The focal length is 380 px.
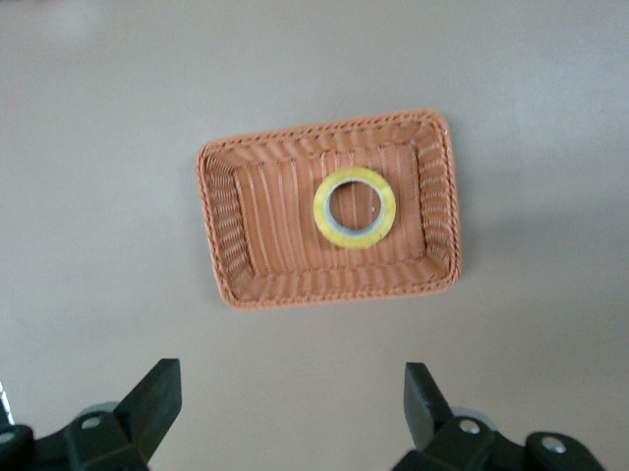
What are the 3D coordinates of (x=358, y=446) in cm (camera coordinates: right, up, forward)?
(6.9, -35.4, 64.6)

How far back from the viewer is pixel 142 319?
64.3 cm

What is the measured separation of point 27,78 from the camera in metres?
0.589

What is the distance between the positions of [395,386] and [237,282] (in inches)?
12.12

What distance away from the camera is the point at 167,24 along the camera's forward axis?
556mm

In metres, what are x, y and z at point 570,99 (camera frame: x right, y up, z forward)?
(0.350, 0.195, 0.523)

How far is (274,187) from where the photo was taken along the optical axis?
58.0 cm

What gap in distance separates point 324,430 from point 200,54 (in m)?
0.634

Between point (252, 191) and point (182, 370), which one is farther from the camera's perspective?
point (182, 370)

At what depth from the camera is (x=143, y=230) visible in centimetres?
61.5

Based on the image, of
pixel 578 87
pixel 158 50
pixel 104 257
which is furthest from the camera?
pixel 104 257

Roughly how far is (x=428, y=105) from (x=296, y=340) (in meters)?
0.413

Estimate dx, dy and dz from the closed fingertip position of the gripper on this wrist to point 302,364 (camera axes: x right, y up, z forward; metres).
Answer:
(-0.015, -0.145, 0.466)

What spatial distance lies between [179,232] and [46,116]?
0.277m

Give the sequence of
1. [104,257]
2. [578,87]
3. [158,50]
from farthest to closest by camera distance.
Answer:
[104,257]
[158,50]
[578,87]

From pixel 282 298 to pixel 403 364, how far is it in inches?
9.04

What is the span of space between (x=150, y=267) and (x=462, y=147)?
1.709 ft

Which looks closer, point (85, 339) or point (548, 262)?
point (548, 262)

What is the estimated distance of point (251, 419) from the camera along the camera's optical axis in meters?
0.657

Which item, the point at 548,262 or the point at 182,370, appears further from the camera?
the point at 182,370

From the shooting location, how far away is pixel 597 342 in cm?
57.8

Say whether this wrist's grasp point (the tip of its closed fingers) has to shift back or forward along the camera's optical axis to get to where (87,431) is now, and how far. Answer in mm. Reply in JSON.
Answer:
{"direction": "back", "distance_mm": 62}

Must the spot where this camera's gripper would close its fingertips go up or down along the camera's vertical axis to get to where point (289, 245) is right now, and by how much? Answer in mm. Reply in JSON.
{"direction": "up", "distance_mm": 53}

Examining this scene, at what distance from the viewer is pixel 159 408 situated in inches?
5.15

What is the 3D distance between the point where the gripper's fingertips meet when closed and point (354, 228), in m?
0.429

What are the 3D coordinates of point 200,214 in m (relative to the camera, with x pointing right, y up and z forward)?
(-0.186, 0.040, 0.602)

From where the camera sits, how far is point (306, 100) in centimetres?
55.6
